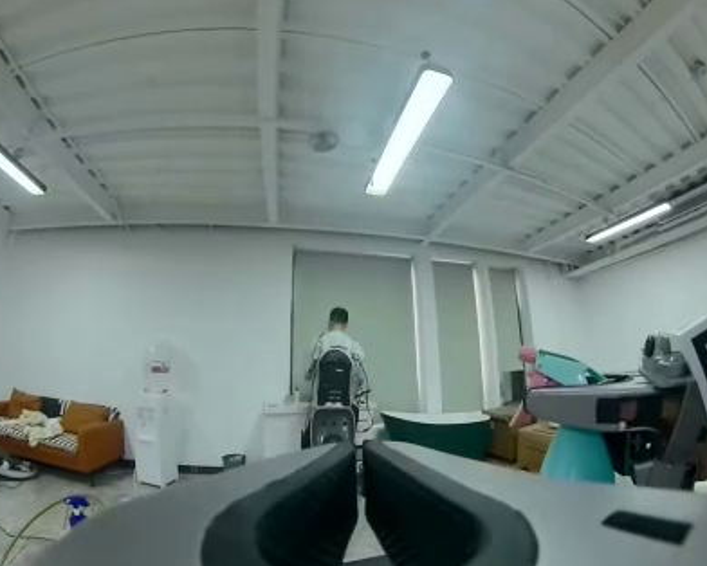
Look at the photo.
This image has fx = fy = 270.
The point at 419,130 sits 1.58m from the camera.
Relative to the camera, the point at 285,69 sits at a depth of 1.45m.
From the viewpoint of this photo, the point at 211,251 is 2.93m away.
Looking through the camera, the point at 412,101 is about 1.37m away.
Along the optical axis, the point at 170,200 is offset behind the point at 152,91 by 1.30m.
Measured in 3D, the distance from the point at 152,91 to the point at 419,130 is 1.83m.
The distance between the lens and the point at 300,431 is 2.14m.
